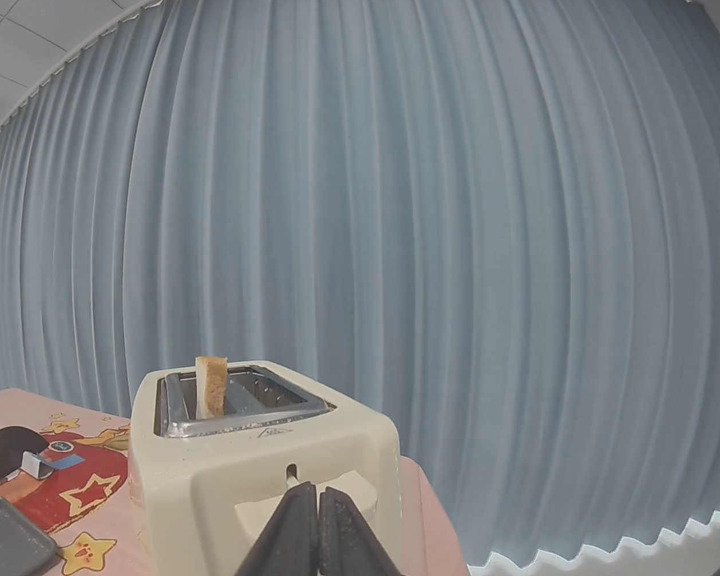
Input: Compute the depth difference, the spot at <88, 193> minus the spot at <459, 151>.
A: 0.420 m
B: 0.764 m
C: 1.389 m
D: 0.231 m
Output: D
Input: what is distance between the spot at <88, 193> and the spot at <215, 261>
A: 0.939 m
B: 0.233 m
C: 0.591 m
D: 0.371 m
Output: A
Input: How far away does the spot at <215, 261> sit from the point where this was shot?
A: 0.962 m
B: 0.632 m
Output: A
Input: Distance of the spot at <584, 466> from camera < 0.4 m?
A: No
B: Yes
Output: A
